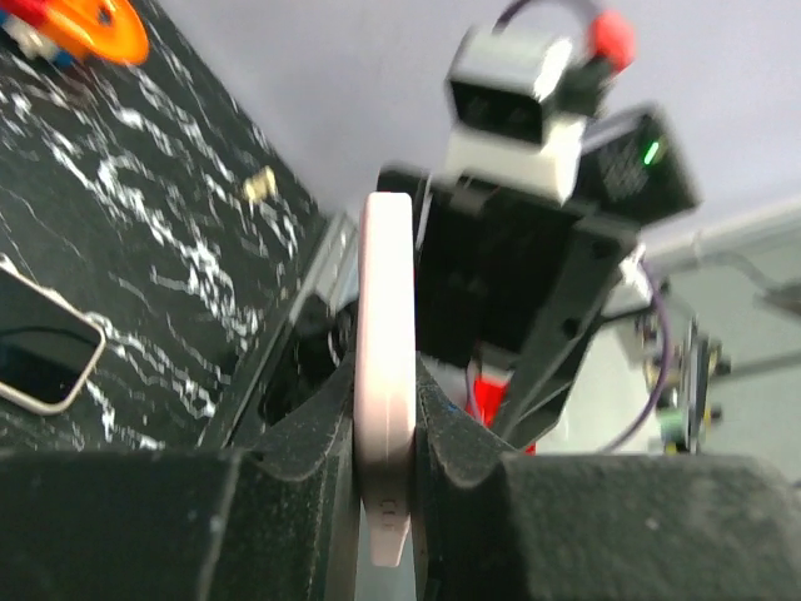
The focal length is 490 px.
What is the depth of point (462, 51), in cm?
19.2
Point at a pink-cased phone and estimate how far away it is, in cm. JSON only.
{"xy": [384, 406], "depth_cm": 9.5}
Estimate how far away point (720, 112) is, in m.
0.592
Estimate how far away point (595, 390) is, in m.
2.479
